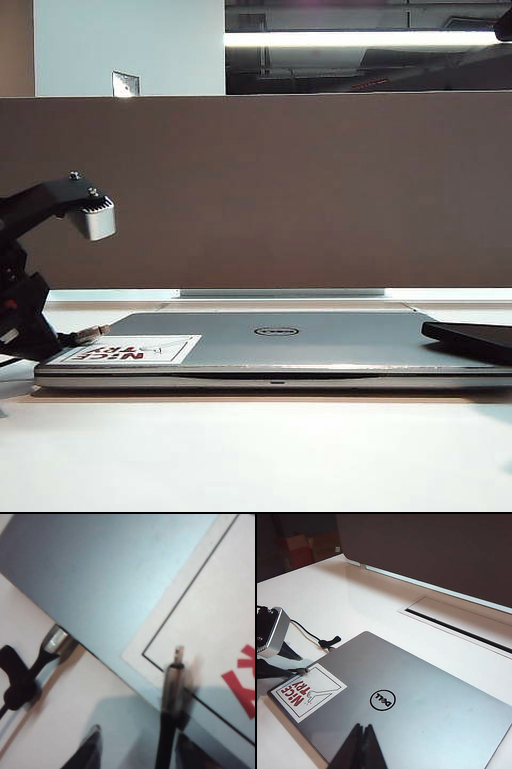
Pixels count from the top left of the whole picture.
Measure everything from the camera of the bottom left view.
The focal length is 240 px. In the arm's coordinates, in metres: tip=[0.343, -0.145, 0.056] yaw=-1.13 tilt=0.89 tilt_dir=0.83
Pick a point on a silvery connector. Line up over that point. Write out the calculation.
Silvery connector: pixel (56, 638)
Spot straight below the gripper: (163, 735)
Gap right in the image ≈ -0.058 m
Gap up in the image ≈ 0.048 m
Image right, in the arm's axes = (cos(yaw), sin(yaw)) = (cos(-1.13), sin(-1.13)) = (0.427, -0.904)
Image up, in the arm's axes = (-sin(yaw), cos(yaw)) = (0.904, 0.427)
Move = gap right · image right + gap up · image up = -0.058 · (0.427, -0.904) + 0.048 · (0.904, 0.427) = (0.019, 0.073) m
New position = tip + move = (0.343, -0.145) + (0.019, 0.073) = (0.362, -0.072) m
Distance to move = √(0.019² + 0.073²) = 0.075 m
Lined up already (within 0.02 m)? 0.075 ≥ 0.02, so no
